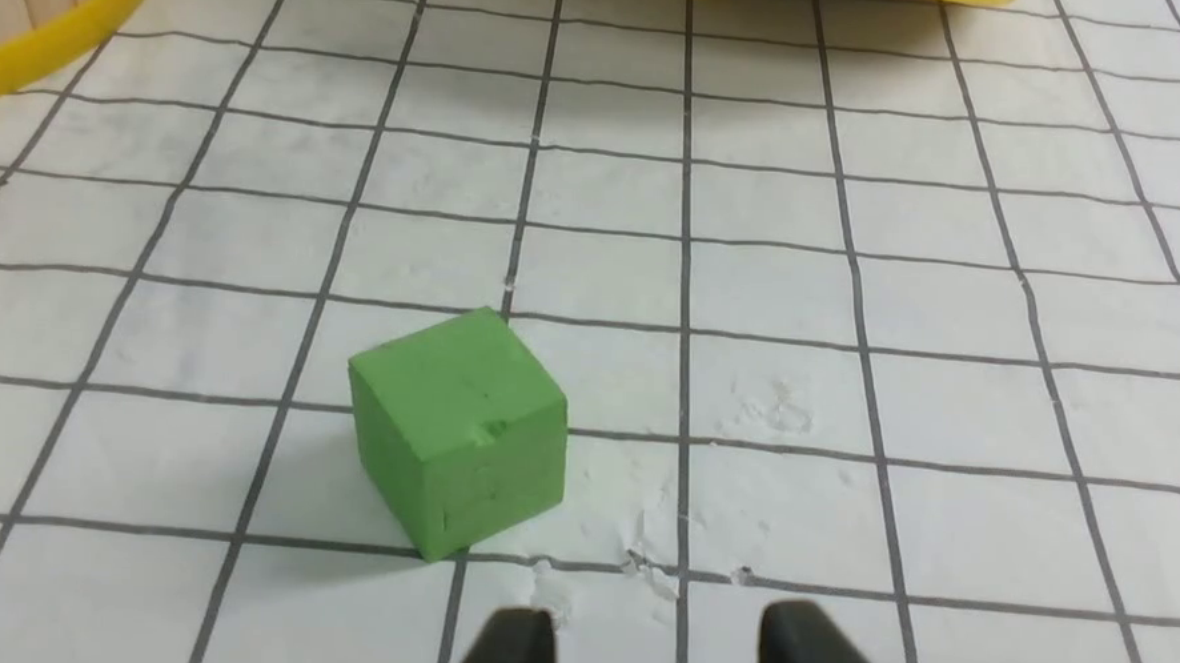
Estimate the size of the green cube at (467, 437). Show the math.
Actual size ≈ 4.8 cm
Edge pixels: (414, 331), (512, 527)
Apparent size = √((512 − 414)² + (527 − 331)²) = 219 px
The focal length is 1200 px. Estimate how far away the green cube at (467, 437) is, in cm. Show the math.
Distance from the camera = focal length × actual size ÷ apparent size = 1200 × 4.8 ÷ 219 = 26.3 cm
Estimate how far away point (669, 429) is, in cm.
29.6
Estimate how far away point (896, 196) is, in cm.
37.6
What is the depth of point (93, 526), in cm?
26.3
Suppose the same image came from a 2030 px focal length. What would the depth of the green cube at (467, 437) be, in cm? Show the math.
Distance from the camera = focal length × actual size ÷ apparent size = 2030 × 4.8 ÷ 219 = 44.5 cm
